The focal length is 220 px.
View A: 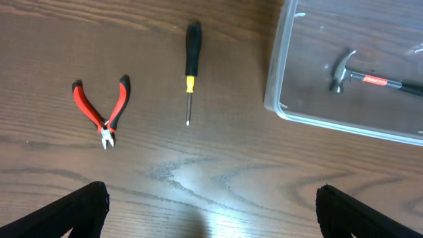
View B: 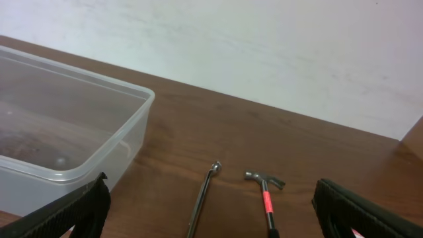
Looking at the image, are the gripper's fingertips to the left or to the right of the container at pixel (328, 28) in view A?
left
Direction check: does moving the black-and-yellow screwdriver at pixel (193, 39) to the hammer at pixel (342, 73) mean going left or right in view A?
right
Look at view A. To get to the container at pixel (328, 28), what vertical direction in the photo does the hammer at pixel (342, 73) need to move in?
up
